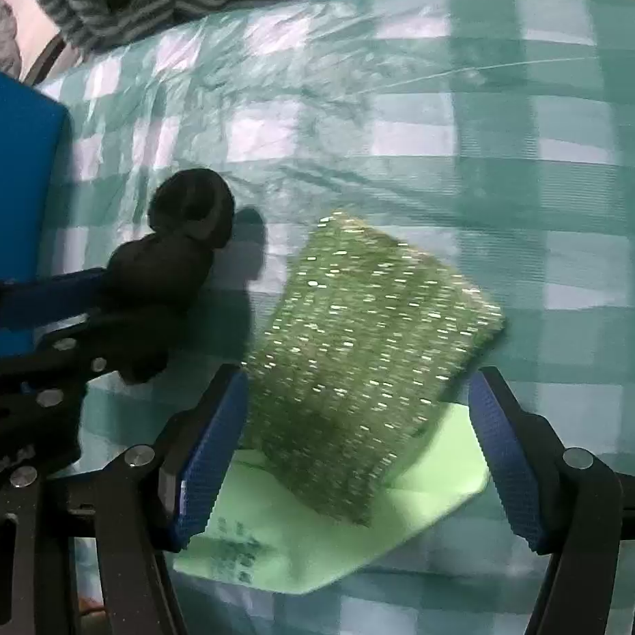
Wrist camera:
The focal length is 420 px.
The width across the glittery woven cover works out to 77 millimeters.
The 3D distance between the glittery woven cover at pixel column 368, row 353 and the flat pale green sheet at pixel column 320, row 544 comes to 92 millimeters.
